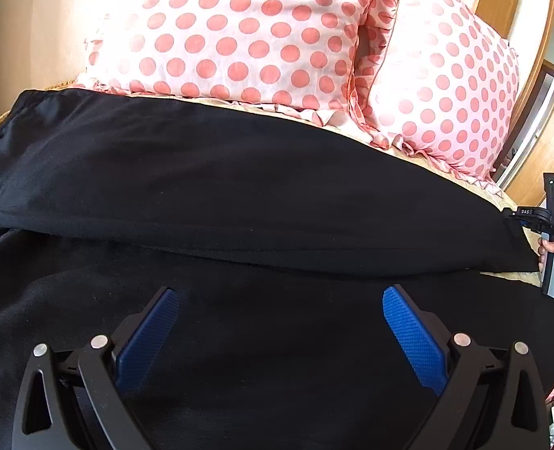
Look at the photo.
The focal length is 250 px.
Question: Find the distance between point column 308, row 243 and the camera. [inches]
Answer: 6.0

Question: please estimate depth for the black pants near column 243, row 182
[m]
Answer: 0.194

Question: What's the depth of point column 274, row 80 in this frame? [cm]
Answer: 30.6

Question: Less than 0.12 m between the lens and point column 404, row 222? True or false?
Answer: False.

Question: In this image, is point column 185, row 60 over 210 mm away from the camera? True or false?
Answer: True.

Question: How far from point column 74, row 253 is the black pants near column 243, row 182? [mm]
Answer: 136

